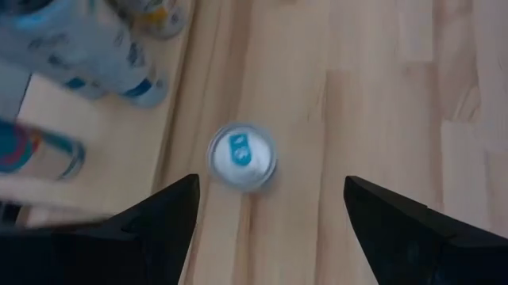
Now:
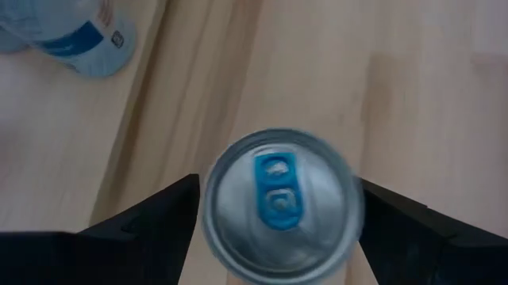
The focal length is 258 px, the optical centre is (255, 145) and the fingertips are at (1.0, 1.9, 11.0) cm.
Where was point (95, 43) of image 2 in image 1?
[148, 89]
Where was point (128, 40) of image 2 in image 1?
[164, 82]
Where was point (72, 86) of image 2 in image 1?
[132, 114]
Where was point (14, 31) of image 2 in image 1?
[110, 87]
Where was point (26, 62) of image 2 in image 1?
[104, 103]
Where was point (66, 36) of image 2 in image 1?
[134, 87]
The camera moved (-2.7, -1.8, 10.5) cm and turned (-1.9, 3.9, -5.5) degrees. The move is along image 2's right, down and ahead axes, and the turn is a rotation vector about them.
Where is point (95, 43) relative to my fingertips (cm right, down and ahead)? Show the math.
In image 1: (148, 89)
Lens distortion: small
Corrected for the turn = (148, 89) rotated by (1.9, -3.9, 5.5) degrees = (132, 67)
Disparity in x = 132 - 95 = 37 px
Pixels from centre = 132 - 255 = -123 px
Depth = (focal length * move right - pixels from centre * move ahead) / disparity = (258 * (-2.7) - (-123) * 10.5) / 37 = (-696.6 - (-1291.5)) / 37 = 594.9 / 37 = 16.1 cm
Right of the camera ≈ -10.2 cm
Down from the camera ≈ -6.4 cm
Offset = (right, down, depth) - fingertips = (-10.2, -6.4, 16.1) - (1.0, 1.9, 11.0) = (-11.2, -8.3, 5.1) cm
Would closing now pinch that exact spot? no
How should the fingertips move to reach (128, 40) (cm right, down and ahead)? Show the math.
In image 1: (164, 82)
Lens distortion: small
Corrected for the turn = (164, 82) rotated by (1.9, -3.9, 5.5) degrees = (150, 61)
Disparity in x = 150 - 128 = 22 px
Pixels from centre = 150 - 255 = -105 px
Depth = (focal length * move right - pixels from centre * move ahead) / disparity = (258 * (-2.7) - (-105) * 10.5) / 22 = (-696.6 - (-1102.5)) / 22 = 405.9 / 22 = 18.4 cm
Right of the camera = (x - centre x) * depth / focal length = (128 - 255) * 18.4 / 258 = -9.1 cm
Down from the camera = (y - centre y) * depth / focal length = (40 - 145) * 18.4 / 258 = -7.5 cm
Offset = (right, down, depth) - fingertips = (-9.1, -7.5, 18.4) - (1.0, 1.9, 11.0) = (-10.1, -9.4, 7.4) cm
Would closing now pinch that exact spot? no
